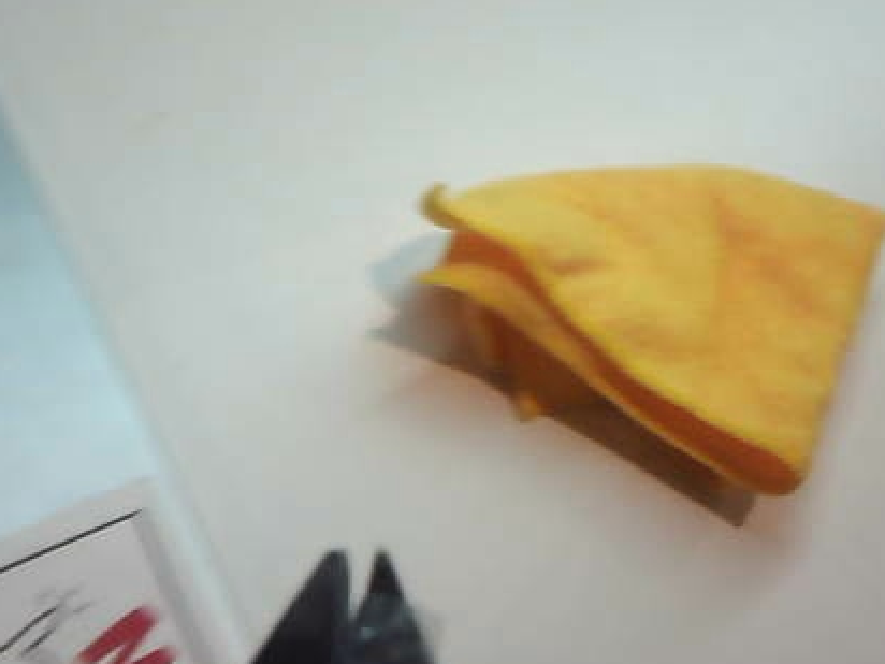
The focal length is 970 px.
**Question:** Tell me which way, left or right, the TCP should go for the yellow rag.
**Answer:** right

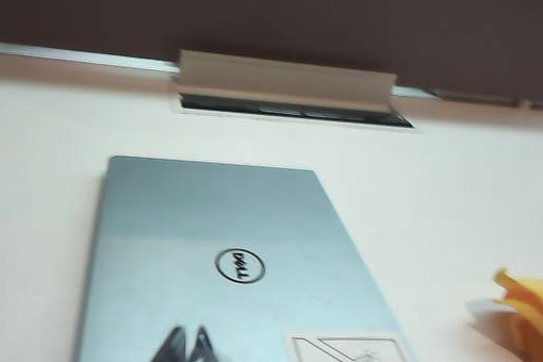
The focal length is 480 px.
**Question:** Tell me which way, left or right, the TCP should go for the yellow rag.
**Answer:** right

